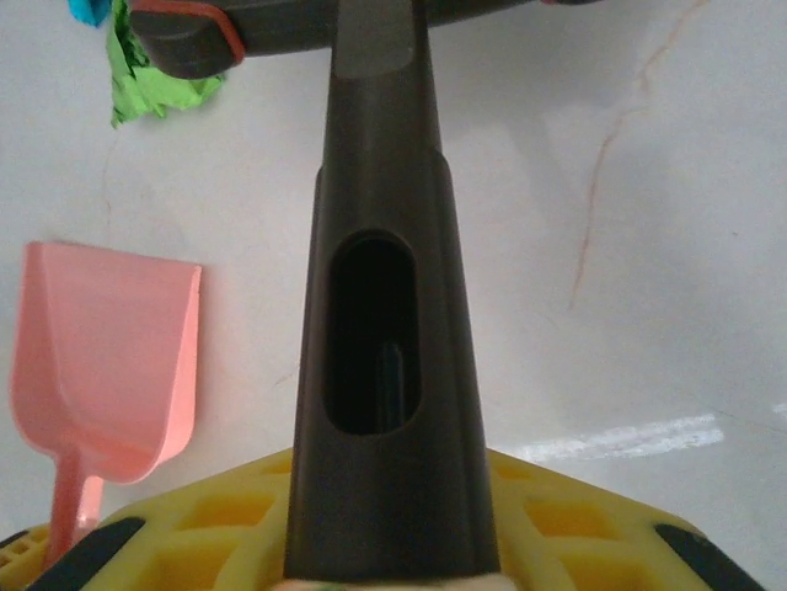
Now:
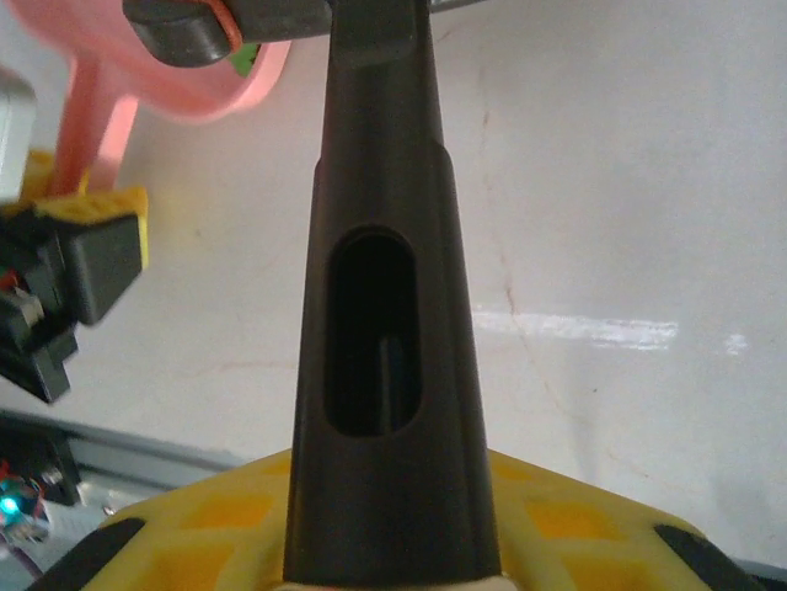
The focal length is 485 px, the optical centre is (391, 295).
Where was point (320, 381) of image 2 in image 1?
on the gripper
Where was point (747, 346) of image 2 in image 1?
hidden
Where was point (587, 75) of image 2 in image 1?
hidden
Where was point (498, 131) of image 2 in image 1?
hidden
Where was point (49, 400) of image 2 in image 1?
out of view
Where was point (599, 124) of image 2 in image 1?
hidden
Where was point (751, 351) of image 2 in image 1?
hidden
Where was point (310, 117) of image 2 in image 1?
[239, 428]
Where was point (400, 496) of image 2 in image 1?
on the gripper
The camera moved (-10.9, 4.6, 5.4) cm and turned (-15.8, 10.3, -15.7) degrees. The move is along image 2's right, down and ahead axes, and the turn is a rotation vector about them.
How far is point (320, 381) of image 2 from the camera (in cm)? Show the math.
In image 1: it moves with the camera, so can't triangulate
Estimated depth ≈ 5.8 cm
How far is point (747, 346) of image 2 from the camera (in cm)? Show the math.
In image 1: hidden, so can't triangulate
Estimated depth ≈ 18.6 cm
